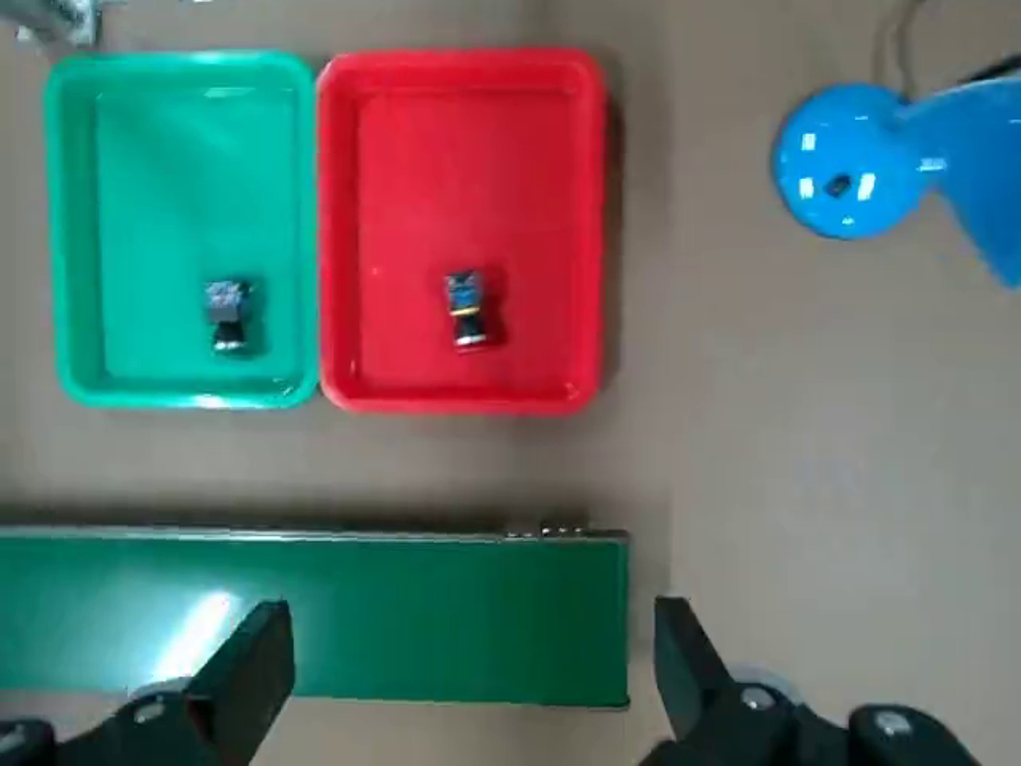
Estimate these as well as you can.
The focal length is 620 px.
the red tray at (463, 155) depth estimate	0.591 m
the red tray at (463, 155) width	0.260 m
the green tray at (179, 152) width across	0.255 m
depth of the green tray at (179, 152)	0.606 m
